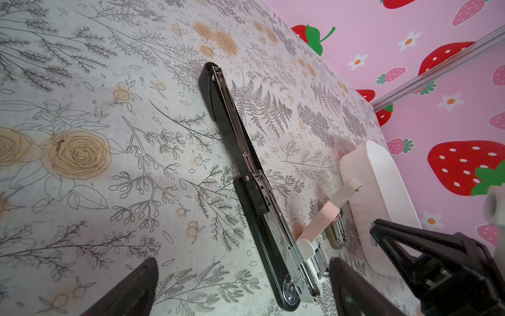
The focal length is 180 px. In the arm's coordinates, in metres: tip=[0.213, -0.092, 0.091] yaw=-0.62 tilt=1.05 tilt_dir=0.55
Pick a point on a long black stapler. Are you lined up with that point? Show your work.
Long black stapler: pixel (250, 195)
Going straight down, the gripper lands at: (188, 265)
Error right in the image ≈ 0.058 m
Error up in the image ≈ 0.066 m
Image right, in the arm's axes = (cos(yaw), sin(yaw)) = (cos(-0.62), sin(-0.62)) = (0.814, -0.581)
Image up, in the arm's axes = (-sin(yaw), cos(yaw)) = (0.581, 0.814)
Move = error right * image right + error up * image up = 0.058 * (0.814, -0.581) + 0.066 * (0.581, 0.814) = (0.086, 0.020) m
Target = tip + move = (0.213, -0.092) + (0.086, 0.020) = (0.299, -0.072) m
Length of the move = sqrt(0.086^2 + 0.020^2) = 0.088 m
Lined up (within 0.02 m)? 0.088 >= 0.02, so no
